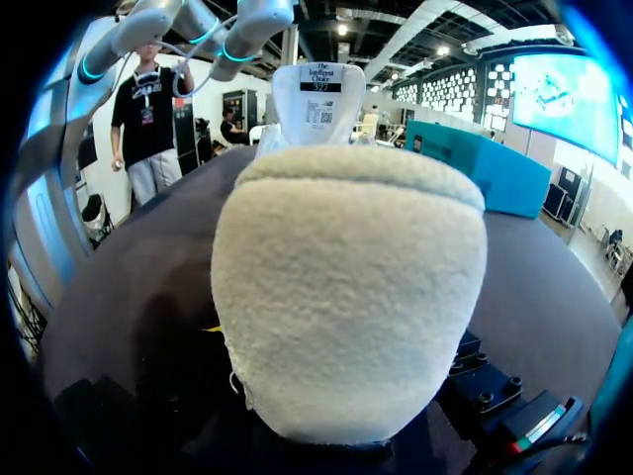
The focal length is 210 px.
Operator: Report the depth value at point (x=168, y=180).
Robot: 1.0 m.
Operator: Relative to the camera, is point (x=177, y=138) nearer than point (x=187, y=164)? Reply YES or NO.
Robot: YES.
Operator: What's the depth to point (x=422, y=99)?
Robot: 5.0 m.
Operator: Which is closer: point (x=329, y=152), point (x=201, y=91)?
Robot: Point (x=329, y=152).
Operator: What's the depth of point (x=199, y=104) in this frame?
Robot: 2.5 m.
